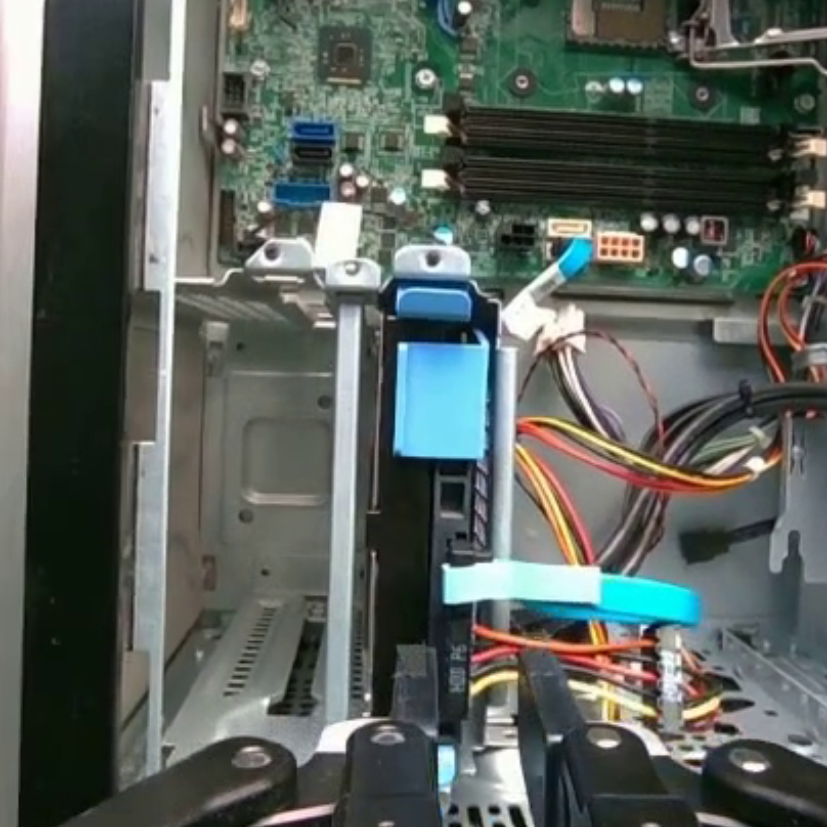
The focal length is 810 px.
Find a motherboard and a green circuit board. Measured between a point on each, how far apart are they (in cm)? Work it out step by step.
Motherboard: pixel (461, 58), depth ≈ 32.6 cm
Green circuit board: pixel (349, 48), depth ≈ 32.2 cm
Difference in the image plane ≈ 4.5 cm
Depth difference = 32.6 - 32.2 = 0.4 cm
Total distance = √(difference in the image plane² + depth difference²) = √(4.5² + 0.4²) = 4.5 cm
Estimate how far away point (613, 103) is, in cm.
32.9
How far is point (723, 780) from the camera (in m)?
0.10
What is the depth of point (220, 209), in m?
0.32
